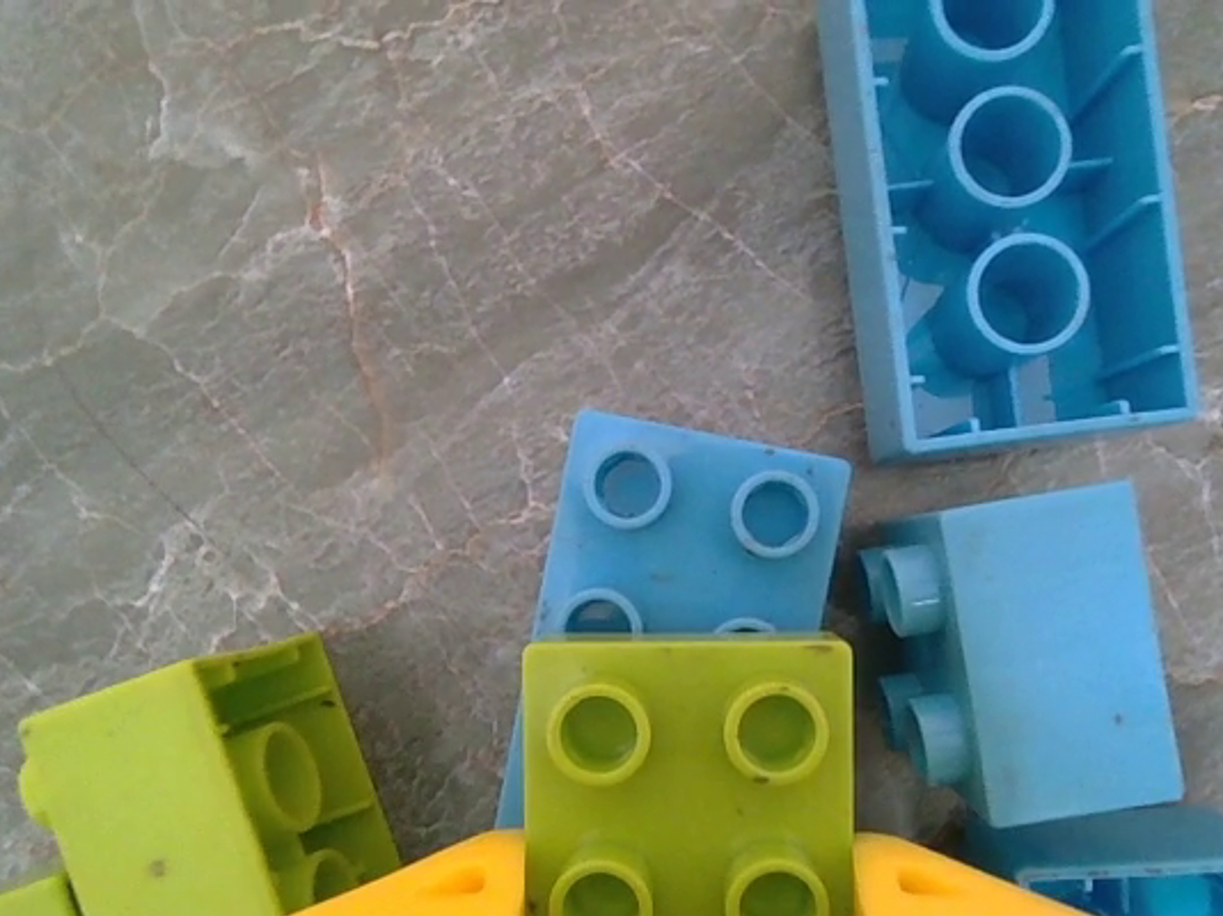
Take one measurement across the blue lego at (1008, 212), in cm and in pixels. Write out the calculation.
Physical size ≈ 3.5 cm
Edges: (843, 233), (1172, 192)
Apparent size = √((1172 - 843)² + (233 - 192)²) = 332 px
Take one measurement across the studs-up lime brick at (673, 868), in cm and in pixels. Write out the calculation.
Physical size ≈ 3.0 cm
Edges: (528, 870), (851, 867)
Apparent size = √((851 - 528)² + (870 - 867)²) = 323 px
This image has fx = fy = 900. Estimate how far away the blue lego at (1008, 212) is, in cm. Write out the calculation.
Depth = focal length · physical size / apparent size = 900 · 3.5 / 332 = 9.5 cm
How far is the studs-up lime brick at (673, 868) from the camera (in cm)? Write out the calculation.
Depth = focal length · physical size / apparent size = 900 · 3.0 / 323 = 8.4 cm
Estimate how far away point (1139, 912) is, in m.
0.106
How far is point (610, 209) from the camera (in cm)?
12.0
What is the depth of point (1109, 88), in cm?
9.8
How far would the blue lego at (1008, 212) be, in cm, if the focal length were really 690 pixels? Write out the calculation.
Depth = focal length · physical size / apparent size = 690 · 3.5 / 332 = 7.3 cm
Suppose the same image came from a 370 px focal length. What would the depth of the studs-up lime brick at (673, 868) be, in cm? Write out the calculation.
Depth = focal length · physical size / apparent size = 370 · 3.0 / 323 = 3.4 cm
